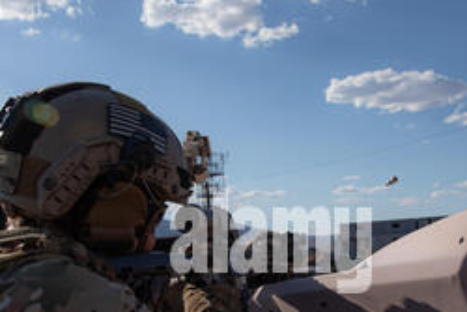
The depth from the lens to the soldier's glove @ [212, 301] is 1309 millimetres.
